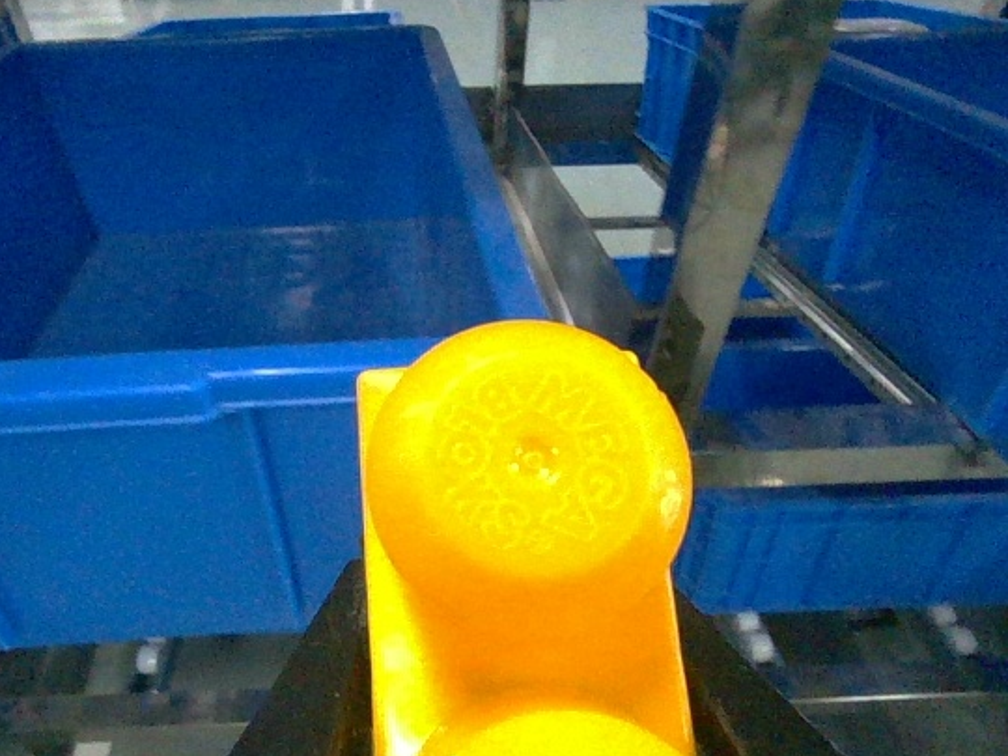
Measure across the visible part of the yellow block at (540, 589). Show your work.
Physical span ≈ 3.0 cm
Edges: (368, 595), (672, 585)
Span in pixels = √((672 − 368)² + (595 − 585)²) = 304 px
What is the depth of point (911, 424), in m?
0.489
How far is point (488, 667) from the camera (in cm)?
6.8
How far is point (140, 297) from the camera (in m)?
0.633
